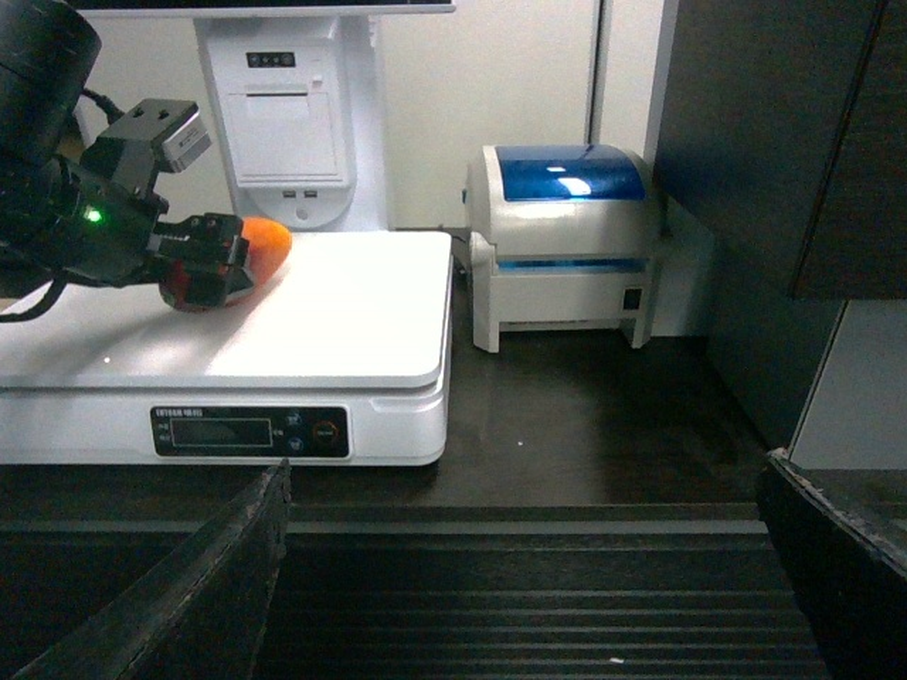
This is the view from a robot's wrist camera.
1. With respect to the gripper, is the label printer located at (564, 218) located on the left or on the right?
right
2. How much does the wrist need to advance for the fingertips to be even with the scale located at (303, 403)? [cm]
22.6 cm
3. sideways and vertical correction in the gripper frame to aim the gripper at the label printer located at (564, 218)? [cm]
7.2 cm right, then 8.0 cm down
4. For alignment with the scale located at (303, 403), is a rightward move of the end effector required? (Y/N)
N
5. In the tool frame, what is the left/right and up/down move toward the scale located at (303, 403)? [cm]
11.6 cm left, then 14.4 cm down
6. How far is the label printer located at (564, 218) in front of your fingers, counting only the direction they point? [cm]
41.5 cm
